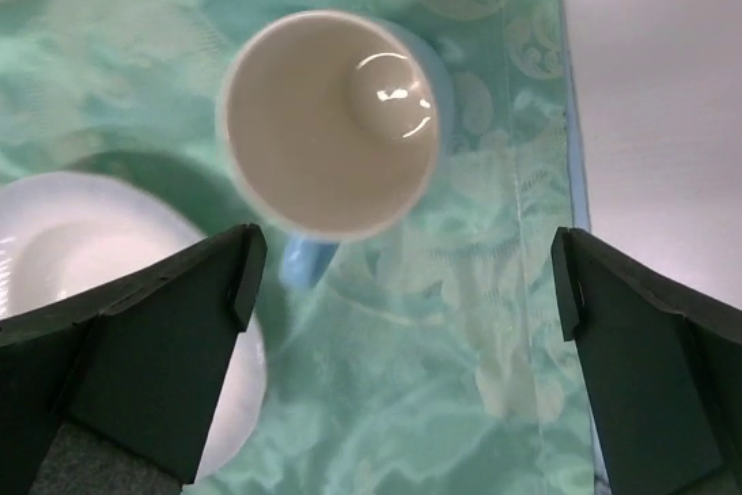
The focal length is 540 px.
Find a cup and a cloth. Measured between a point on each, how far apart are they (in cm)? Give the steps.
Cup: pixel (337, 99), depth ≈ 27.3 cm
Cloth: pixel (424, 371), depth ≈ 31.8 cm
Difference in the image plane ≈ 16.2 cm
Depth difference = 31.8 - 27.3 = 4.5 cm
Straight-line distance = √(difference in the image plane² + depth difference²) = √(16.2² + 4.5²) = 16.8 cm
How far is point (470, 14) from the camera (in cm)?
26.2
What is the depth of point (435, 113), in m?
0.182
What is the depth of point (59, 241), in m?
0.321
